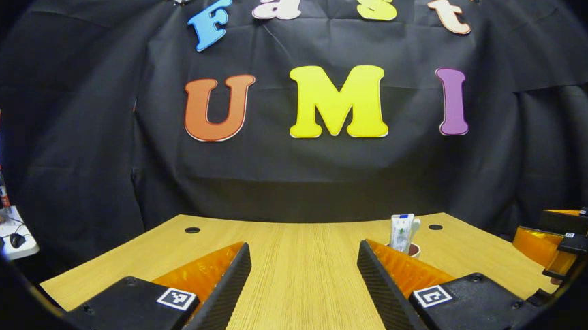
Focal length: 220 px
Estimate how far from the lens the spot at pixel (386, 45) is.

Around 43.2 cm.

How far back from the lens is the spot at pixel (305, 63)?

I'd estimate 45.4 cm.

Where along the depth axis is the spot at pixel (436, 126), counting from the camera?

43.4 cm.

